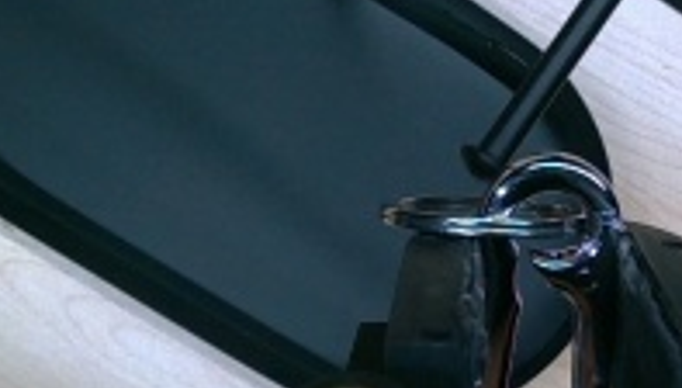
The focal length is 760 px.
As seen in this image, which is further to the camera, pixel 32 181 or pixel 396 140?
pixel 32 181

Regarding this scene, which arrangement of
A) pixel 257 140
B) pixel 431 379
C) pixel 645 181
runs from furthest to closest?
pixel 257 140
pixel 645 181
pixel 431 379

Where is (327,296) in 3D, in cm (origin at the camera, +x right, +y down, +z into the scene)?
(-0.5, 4.1, 30.5)

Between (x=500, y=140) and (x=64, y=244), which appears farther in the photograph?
(x=64, y=244)

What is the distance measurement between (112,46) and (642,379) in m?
0.28

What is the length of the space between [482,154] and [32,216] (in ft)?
0.90

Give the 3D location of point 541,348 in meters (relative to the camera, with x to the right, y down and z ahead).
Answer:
(0.079, 0.061, 0.285)

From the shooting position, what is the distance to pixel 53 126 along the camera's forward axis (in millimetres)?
327

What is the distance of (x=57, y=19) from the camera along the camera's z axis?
0.33 metres

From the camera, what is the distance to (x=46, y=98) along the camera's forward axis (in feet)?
1.08

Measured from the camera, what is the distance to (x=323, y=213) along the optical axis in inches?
12.09

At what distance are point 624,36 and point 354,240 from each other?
0.14 meters

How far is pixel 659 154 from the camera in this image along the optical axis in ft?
0.95

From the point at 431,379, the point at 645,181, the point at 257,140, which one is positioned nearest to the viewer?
the point at 431,379

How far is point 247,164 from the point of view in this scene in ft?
1.03

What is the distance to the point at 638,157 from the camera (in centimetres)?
29.0

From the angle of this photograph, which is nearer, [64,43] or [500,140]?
[500,140]

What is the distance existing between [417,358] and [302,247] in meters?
0.23

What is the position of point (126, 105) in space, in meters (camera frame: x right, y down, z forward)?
(-0.082, -0.034, 0.323)

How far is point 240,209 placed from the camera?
0.31 meters

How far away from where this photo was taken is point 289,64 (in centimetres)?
31.2

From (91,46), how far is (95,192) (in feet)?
0.19
